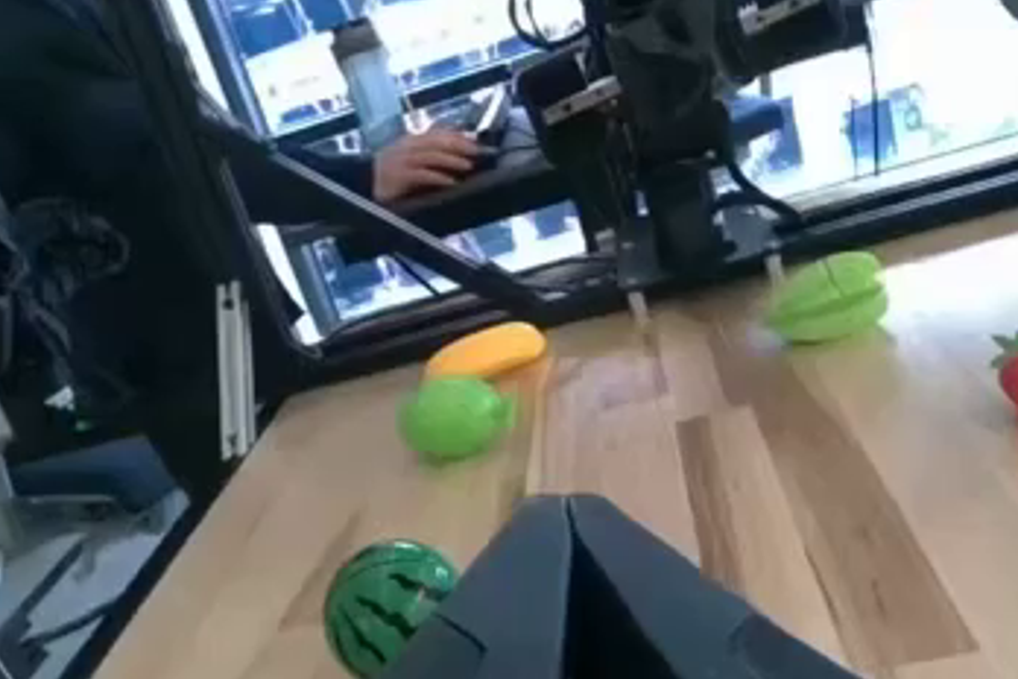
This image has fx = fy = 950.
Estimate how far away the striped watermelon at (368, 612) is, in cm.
37.3
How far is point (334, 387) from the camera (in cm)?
75.7
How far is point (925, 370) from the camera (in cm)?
50.4
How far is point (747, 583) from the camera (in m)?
0.391
